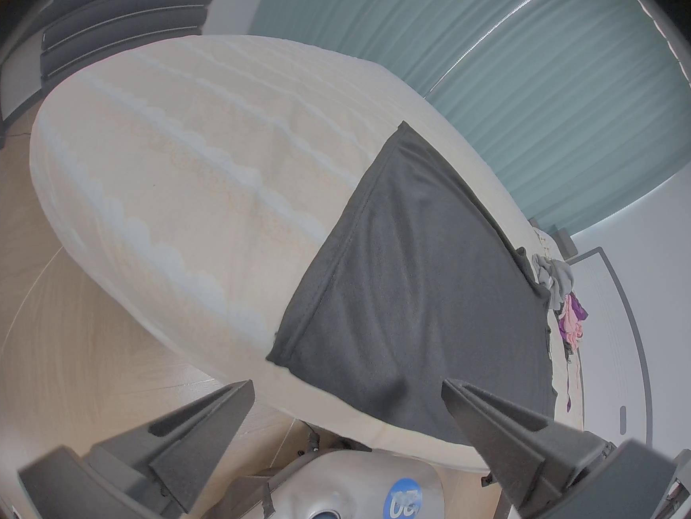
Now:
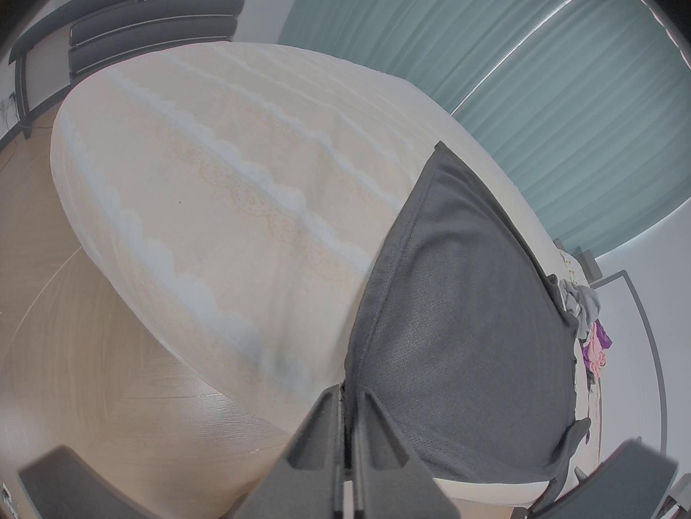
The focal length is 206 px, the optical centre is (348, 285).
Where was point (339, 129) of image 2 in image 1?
[299, 113]
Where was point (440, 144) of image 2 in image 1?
[403, 123]
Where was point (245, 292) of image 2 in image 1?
[209, 254]
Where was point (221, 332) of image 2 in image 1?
[190, 289]
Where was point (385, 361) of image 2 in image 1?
[334, 311]
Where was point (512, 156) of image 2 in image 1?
[486, 137]
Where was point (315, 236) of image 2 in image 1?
[270, 207]
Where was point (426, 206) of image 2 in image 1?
[380, 179]
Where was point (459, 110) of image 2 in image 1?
[433, 92]
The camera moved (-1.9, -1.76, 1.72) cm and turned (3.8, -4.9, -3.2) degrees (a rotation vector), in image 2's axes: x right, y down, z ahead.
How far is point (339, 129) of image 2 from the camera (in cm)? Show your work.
Same point in image 1: (299, 113)
Lens distortion: too large to triangulate
Depth ≈ 18.4 cm
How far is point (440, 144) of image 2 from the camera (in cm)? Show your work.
Same point in image 1: (403, 123)
Lens distortion: too large to triangulate
Depth ≈ 30.1 cm
